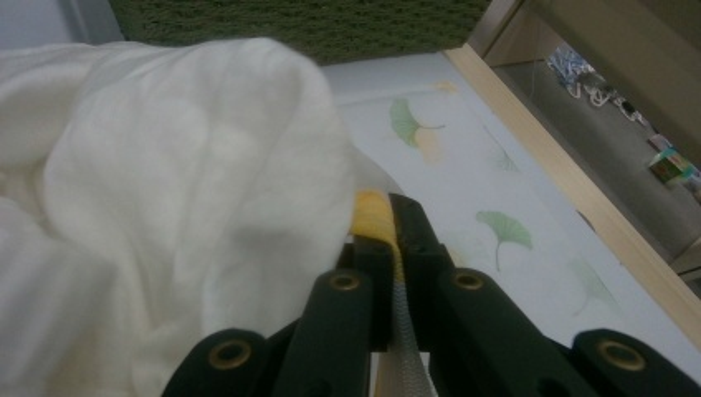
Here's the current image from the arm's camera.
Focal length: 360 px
> At which pixel can you see a white garment, and how far away, in cm?
182,174, 16.3 cm
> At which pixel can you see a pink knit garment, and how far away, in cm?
I don't see the pink knit garment anywhere in the frame.
